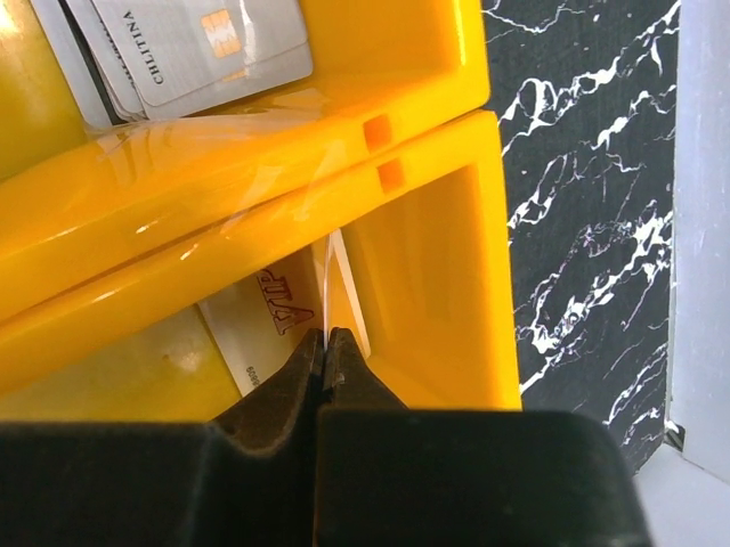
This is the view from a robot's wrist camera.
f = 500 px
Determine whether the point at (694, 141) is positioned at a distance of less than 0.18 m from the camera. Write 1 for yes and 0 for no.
0
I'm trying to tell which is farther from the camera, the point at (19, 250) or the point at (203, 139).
The farther one is the point at (203, 139).
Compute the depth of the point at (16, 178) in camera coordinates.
I'd estimate 0.12 m.
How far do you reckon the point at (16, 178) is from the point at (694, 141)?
Around 0.39 m, point to point.
